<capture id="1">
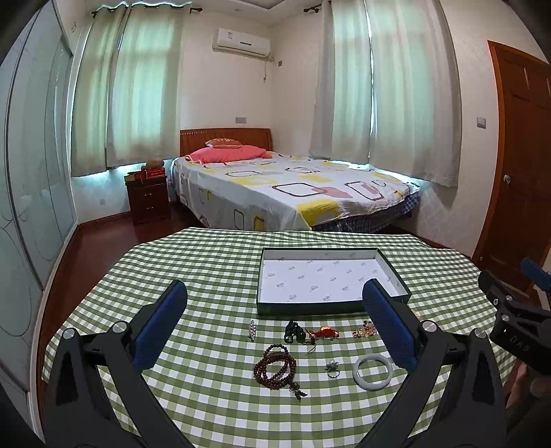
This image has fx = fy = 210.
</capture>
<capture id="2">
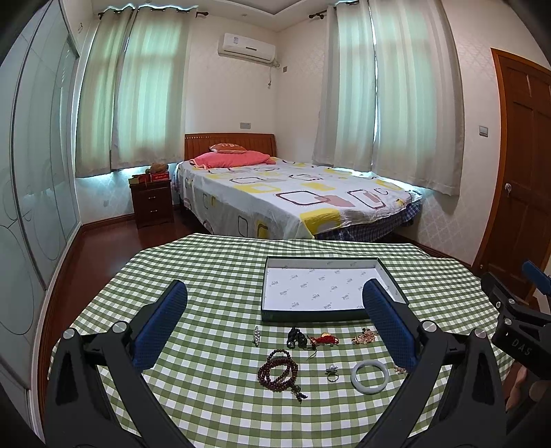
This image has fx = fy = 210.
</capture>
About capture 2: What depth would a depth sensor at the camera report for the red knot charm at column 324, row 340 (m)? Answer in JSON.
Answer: {"result_m": 0.34}
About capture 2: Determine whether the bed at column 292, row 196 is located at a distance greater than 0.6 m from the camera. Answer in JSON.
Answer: {"result": true}
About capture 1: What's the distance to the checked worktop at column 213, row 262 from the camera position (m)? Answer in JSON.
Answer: {"result_m": 0.55}
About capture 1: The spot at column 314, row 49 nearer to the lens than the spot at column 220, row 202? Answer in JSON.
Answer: {"result": false}
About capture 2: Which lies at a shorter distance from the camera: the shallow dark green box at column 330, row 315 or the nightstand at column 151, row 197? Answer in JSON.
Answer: {"result": "shallow dark green box"}
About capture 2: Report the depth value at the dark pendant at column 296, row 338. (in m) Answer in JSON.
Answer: {"result_m": 0.35}
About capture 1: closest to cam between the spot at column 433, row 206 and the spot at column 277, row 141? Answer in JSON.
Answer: {"result": "spot at column 433, row 206"}
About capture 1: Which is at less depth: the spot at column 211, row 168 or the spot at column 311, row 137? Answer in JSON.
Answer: {"result": "spot at column 211, row 168"}
